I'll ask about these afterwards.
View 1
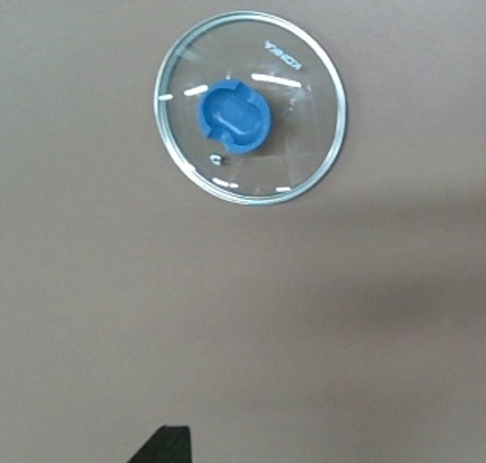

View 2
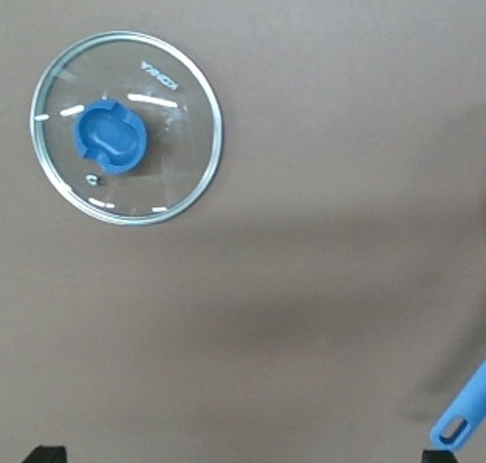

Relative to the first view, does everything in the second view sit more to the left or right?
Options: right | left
left
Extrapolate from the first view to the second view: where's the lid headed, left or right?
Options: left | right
left
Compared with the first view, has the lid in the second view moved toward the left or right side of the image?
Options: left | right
left
